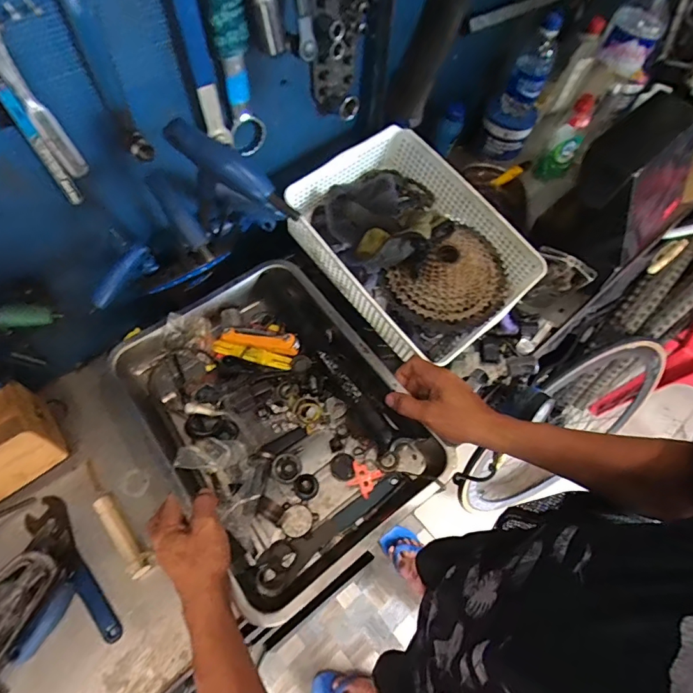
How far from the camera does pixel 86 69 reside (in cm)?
41.1

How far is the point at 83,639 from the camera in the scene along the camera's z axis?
500 millimetres

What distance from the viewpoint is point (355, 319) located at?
0.672 metres

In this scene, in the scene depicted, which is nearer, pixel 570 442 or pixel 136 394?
pixel 570 442

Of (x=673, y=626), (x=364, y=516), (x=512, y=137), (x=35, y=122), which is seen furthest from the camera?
(x=512, y=137)

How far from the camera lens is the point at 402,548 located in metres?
1.303

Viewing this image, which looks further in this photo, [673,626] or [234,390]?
[234,390]

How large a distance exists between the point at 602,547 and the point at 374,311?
0.365 meters

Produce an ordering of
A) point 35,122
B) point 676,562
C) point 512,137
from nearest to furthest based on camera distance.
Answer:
point 676,562
point 35,122
point 512,137

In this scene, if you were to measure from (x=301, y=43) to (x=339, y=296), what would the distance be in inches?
12.65

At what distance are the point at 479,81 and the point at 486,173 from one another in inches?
6.72

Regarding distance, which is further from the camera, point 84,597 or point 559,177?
point 559,177

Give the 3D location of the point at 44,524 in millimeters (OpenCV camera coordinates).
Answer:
(-376, 221, 552)

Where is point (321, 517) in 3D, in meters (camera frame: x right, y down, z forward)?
(-0.030, 0.207, 0.536)

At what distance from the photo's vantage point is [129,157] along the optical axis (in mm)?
481

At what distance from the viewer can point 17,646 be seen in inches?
18.84

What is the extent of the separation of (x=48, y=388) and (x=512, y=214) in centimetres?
85.3

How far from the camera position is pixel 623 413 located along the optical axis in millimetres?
1293

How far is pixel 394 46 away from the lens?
2.011ft

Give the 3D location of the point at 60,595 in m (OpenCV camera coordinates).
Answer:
(-0.326, 0.284, 0.507)

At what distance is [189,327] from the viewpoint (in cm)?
60.9

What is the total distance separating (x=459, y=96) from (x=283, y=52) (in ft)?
1.352

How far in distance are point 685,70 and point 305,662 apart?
1761mm
